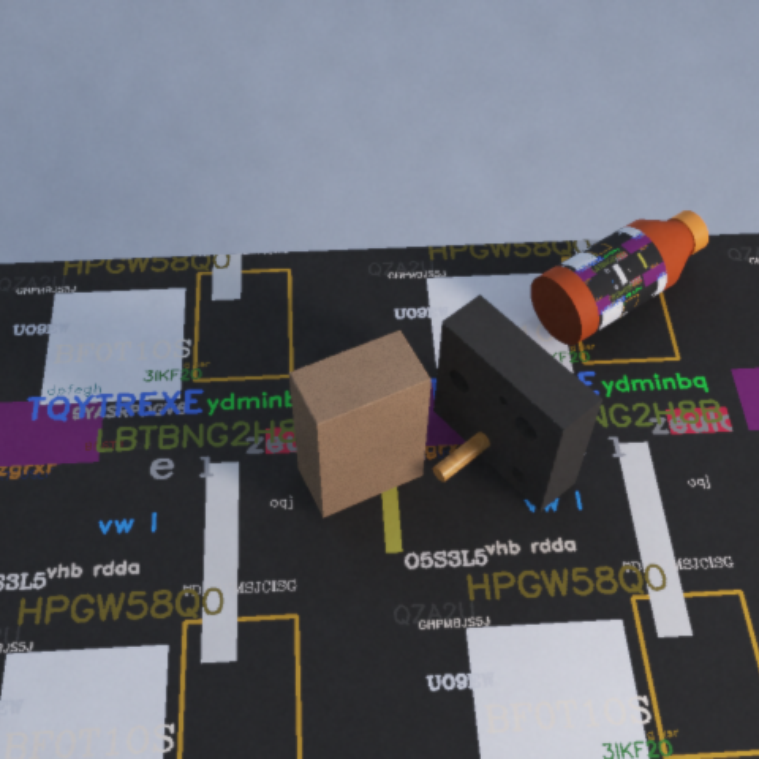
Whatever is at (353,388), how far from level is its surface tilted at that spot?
~0 degrees
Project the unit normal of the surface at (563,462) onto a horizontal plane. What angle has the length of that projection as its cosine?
~0 degrees
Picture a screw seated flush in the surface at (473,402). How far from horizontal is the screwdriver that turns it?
~0 degrees
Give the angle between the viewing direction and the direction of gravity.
~34 degrees
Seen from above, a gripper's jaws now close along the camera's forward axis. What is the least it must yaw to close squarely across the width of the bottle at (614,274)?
~35 degrees
